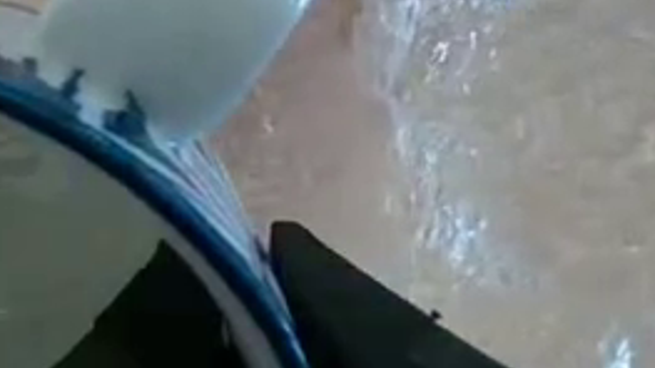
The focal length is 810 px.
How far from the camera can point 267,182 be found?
18.2 centimetres

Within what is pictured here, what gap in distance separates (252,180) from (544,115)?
0.071 meters

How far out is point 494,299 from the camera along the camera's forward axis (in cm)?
19.4

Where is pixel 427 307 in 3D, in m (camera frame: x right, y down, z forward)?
(0.021, 0.027, 0.190)

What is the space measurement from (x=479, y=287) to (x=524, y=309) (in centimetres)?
1.1

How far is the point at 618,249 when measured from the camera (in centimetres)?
20.2

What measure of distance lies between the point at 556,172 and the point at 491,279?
3.0cm

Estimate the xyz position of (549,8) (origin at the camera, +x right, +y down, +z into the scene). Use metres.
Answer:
(0.052, -0.042, 0.203)

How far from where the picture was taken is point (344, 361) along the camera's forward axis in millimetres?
72

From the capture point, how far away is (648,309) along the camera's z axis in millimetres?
203

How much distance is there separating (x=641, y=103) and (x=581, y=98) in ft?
0.049

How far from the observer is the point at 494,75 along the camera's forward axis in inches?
7.80

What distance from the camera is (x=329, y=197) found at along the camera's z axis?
0.186 meters

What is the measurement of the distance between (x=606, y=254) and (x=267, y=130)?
8.3 cm

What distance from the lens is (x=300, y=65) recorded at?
18.6 cm

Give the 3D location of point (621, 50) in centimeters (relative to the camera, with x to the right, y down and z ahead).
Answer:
(6.9, -3.2, 20.7)

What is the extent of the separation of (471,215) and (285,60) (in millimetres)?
55

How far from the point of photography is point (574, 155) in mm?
202
